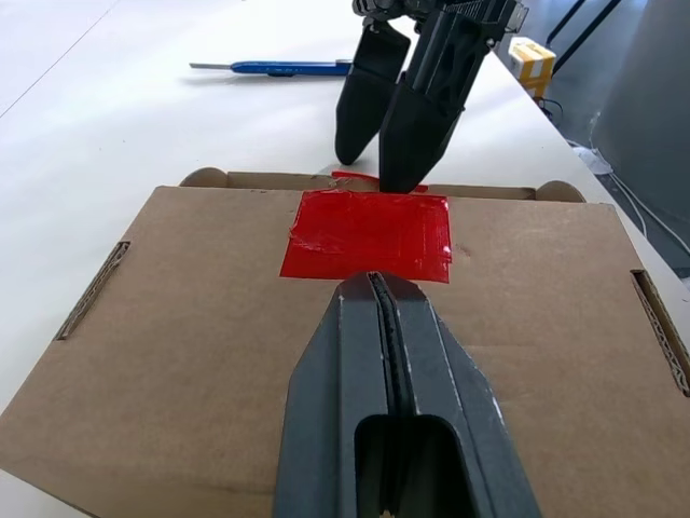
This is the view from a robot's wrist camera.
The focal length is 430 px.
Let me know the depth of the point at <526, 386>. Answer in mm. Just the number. 93
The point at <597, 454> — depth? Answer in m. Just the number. 0.082
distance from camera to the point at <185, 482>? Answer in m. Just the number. 0.080
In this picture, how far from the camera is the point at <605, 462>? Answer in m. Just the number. 0.081
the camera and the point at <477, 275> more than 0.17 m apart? no
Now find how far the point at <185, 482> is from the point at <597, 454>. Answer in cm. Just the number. 8.0
